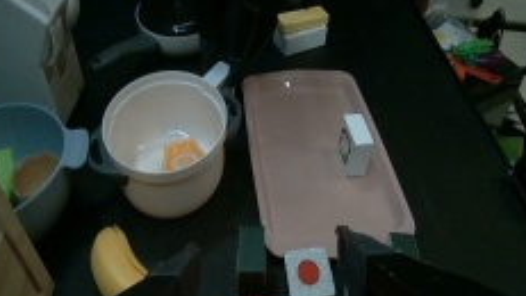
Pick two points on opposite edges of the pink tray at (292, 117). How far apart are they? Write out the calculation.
True size: about 17.2 cm
Opposite edges: (254, 174), (383, 146)
Size in pixels = sqrt((383 - 254)^2 + (174 - 146)^2) = 132 px
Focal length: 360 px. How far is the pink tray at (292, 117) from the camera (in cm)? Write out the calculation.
Depth = focal length * true size / size in pixels = 360 * 17.2 / 132 = 46.9 cm
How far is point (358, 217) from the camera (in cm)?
40.6
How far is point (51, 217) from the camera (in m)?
0.358
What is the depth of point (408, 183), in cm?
43.8
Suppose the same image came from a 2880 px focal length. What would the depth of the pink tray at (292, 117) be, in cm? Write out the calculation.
Depth = focal length * true size / size in pixels = 2880 * 17.2 / 132 = 375.3 cm
